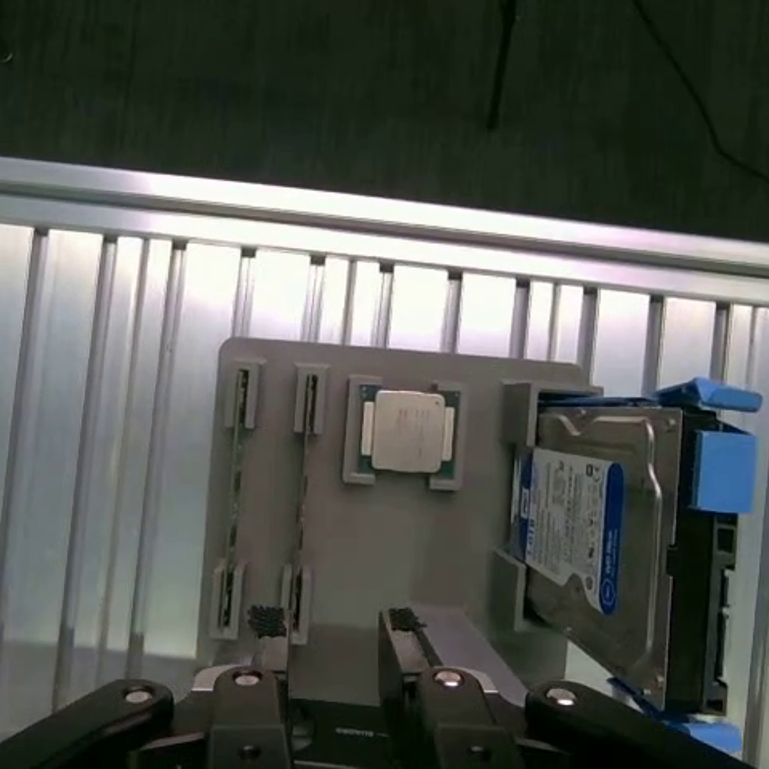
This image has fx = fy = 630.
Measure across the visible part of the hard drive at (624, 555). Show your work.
True span ~ 10.1 cm
Endpoints: (617, 676), (633, 404)
Span in pixels = sqrt((633 - 617)**2 + (676 - 404)**2) = 272 px
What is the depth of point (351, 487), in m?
0.35
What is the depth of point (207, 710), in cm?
9.9
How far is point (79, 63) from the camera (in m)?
1.21
